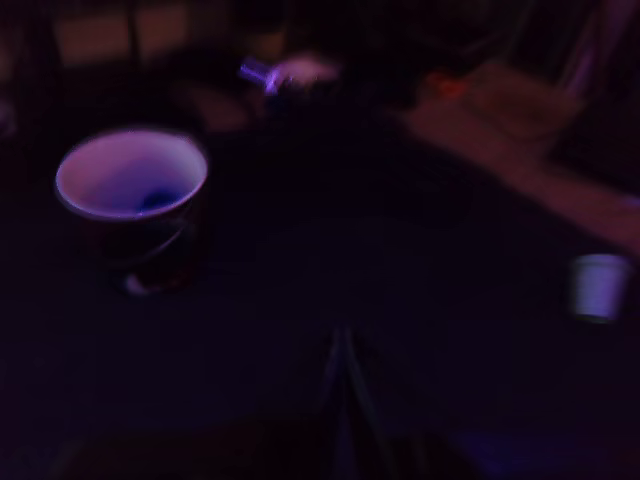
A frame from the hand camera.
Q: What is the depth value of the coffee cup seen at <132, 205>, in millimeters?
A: 312 millimeters.
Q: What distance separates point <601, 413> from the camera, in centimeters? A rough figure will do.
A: 27 centimeters.
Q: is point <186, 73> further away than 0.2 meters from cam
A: Yes.
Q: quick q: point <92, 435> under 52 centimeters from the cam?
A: Yes.
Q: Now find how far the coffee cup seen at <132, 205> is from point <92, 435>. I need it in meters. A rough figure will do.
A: 0.15 meters.
